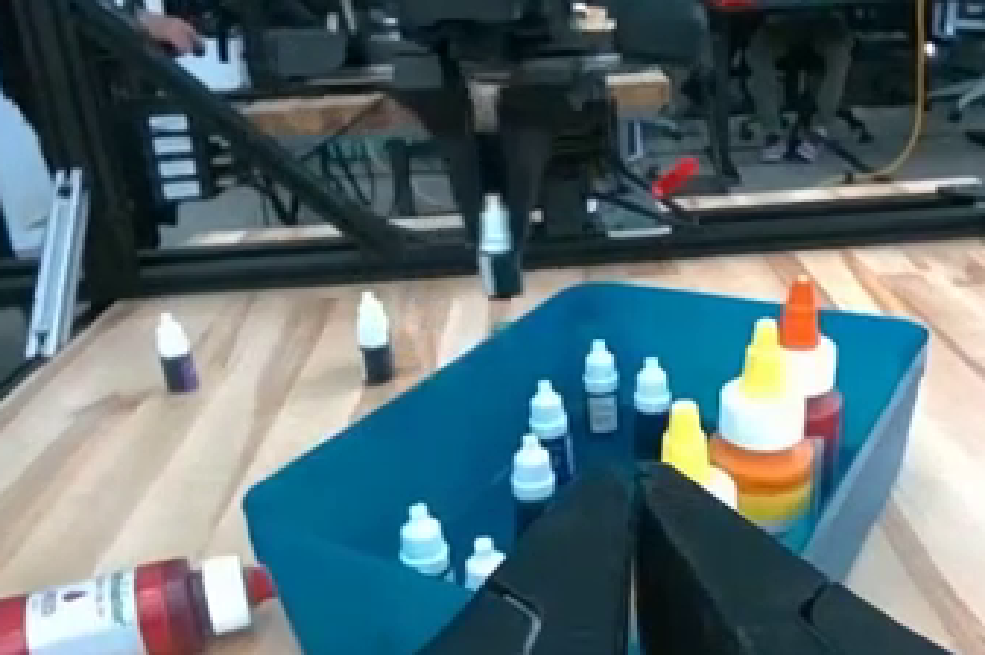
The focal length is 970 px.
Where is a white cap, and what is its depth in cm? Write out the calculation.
Pixel: (223, 571)
Endpoints: (219, 556), (231, 628)
Apparent span = √((231 - 219)² + (628 - 556)²) = 73 px
True span ≈ 2.7 cm
Depth = focal length × true span / apparent span = 970 × 2.7 / 73 = 35.9 cm
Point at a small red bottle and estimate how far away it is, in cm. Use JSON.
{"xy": [74, 633], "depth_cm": 33.2}
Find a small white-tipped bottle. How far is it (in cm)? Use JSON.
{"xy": [600, 366], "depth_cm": 48.1}
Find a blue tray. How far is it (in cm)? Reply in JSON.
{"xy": [425, 454], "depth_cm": 40.7}
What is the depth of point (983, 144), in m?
3.750
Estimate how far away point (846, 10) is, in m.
3.553
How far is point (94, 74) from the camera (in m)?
0.702
